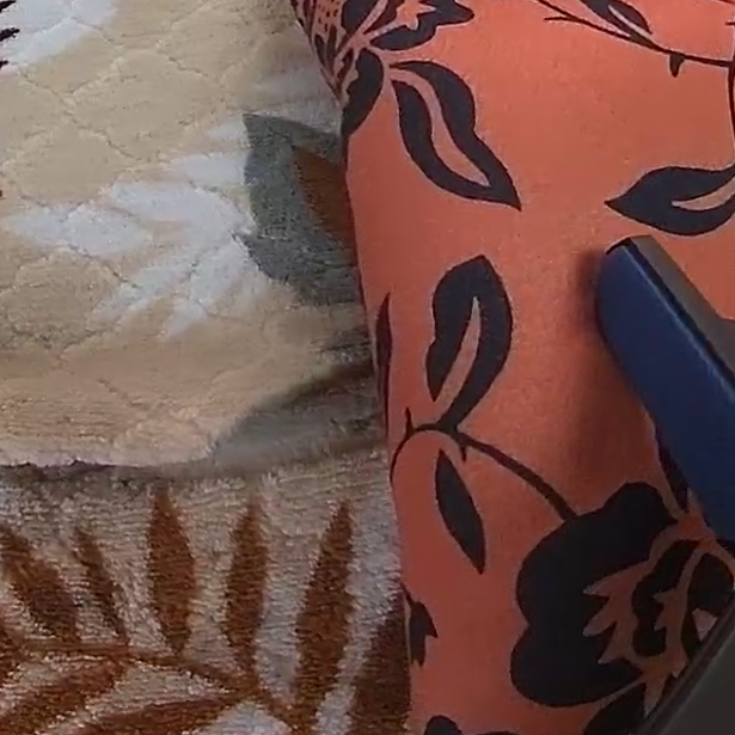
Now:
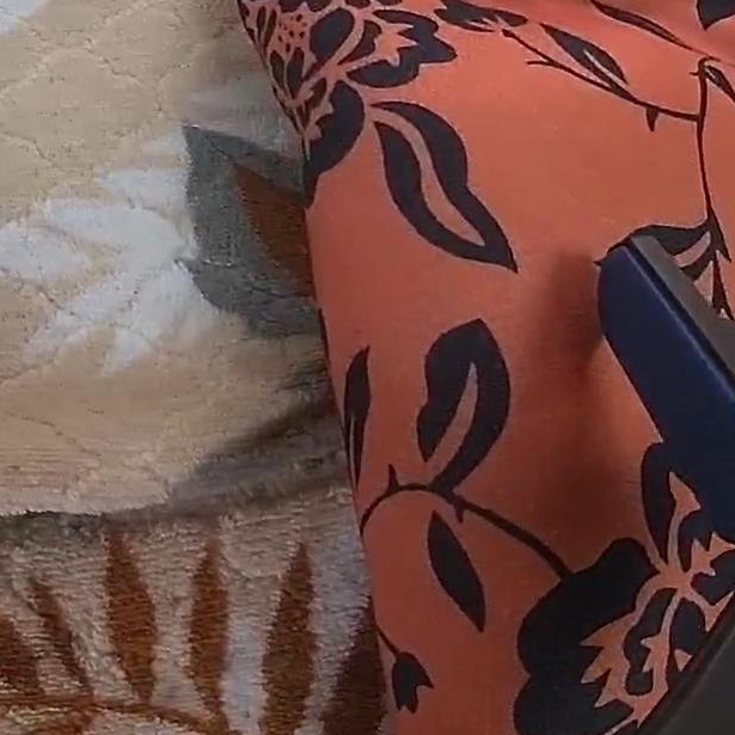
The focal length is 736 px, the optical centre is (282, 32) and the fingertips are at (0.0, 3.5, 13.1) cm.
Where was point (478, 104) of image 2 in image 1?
[491, 58]
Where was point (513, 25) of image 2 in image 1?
out of view
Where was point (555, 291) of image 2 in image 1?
[564, 228]
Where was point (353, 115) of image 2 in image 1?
[374, 78]
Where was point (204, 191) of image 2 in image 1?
[263, 172]
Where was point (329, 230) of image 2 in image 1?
[360, 188]
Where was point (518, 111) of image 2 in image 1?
[532, 63]
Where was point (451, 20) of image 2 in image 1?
out of view
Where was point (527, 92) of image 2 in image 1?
[543, 45]
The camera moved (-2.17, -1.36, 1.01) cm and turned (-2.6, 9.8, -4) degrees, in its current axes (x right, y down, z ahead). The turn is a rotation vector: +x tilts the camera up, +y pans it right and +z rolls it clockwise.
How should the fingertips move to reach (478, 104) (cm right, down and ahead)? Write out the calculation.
Match in image 1: (491, 58)
Lens distortion: small
Without the rotation = (491, 58) rotated by (2.6, -9.8, 4) degrees = (359, 34)
Shift in x = 359 - 478 = -119 px
Pixels from centre = 359 - 282 = 77 px
Depth = (focal length × move right - pixels from centre × move ahead) / shift = (736 × (-2.17) - 77 × 1.01) / (-119) = (-1597.12 - 77.77) / (-119) = -1674.89 / (-119) = 14.1 cm
Right of the camera = (x - centre x) × depth / focal length = (478 - 282) × 14.1 / 736 = 3.8 cm
Down from the camera = (y - centre y) × depth / focal length = (104 - 32) × 14.1 / 736 = 1.4 cm
From the fingertips = (right, down, depth) - fingertips = (3.8, 1.4, 14.1) - (0.0, 3.5, 13.1) = (3.8, -2.1, 1.0) cm
Is that point where the fingertips would close? no
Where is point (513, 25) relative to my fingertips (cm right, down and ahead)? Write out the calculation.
Match in image 1: out of view, so can't triangulate
Depth ≈ 16.9 cm
Right of the camera ≈ 5.5 cm
Down from the camera ≈ -0.2 cm
From the fingertips = (right, down, depth) - fingertips = (5.5, -0.2, 16.9) - (0.0, 3.5, 13.1) = (5.5, -3.7, 3.8) cm
Is that point where the fingertips would close? no
